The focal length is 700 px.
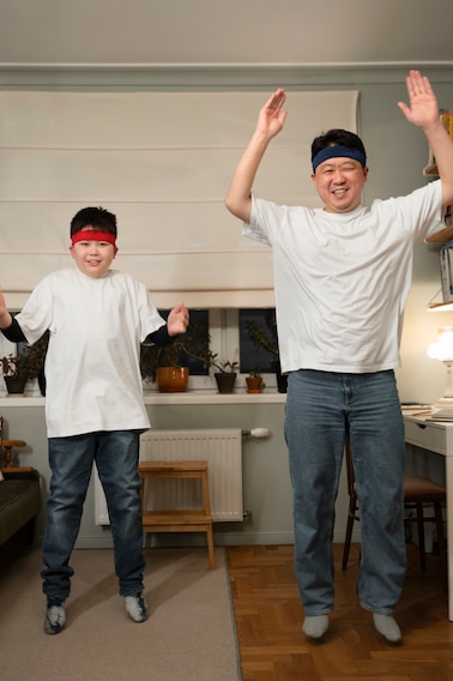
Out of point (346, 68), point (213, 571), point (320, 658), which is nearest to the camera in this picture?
point (320, 658)

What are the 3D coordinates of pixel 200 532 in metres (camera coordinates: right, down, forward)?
(-0.13, 0.99, 3.60)

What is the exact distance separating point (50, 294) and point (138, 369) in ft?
1.38

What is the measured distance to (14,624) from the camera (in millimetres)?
2468

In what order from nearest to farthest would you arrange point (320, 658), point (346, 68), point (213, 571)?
point (320, 658) → point (213, 571) → point (346, 68)

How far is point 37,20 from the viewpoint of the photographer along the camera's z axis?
323cm

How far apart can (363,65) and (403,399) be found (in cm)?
177

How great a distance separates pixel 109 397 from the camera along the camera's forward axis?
8.08ft

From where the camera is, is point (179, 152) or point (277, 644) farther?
point (179, 152)

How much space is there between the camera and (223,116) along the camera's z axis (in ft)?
12.0

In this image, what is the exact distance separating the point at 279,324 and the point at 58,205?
175 centimetres

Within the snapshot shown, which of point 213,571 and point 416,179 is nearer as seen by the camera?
point 213,571

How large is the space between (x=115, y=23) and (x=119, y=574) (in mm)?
2442

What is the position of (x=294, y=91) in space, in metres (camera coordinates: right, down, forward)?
(0.36, -1.31, 3.70)

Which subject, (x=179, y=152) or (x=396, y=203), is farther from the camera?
(x=179, y=152)

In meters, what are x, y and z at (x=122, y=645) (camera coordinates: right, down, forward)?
(-0.34, 0.99, 2.27)

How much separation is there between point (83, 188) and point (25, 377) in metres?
1.03

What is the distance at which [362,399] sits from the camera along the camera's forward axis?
224 cm

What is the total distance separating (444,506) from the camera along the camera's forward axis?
11.6 feet

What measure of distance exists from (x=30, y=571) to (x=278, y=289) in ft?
5.77

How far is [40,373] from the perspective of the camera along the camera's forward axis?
11.9 feet

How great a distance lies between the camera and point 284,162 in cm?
364

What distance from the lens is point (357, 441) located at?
7.44 feet
